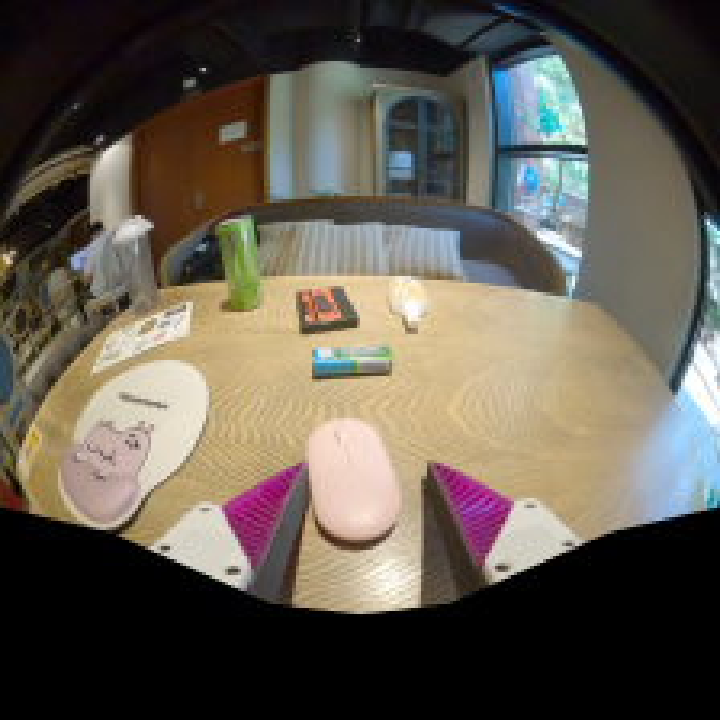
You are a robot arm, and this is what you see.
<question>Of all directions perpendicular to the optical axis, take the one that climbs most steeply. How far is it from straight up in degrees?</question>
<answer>36</answer>
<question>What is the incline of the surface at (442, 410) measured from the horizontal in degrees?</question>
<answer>0</answer>
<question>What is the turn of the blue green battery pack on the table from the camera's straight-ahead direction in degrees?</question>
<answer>88</answer>
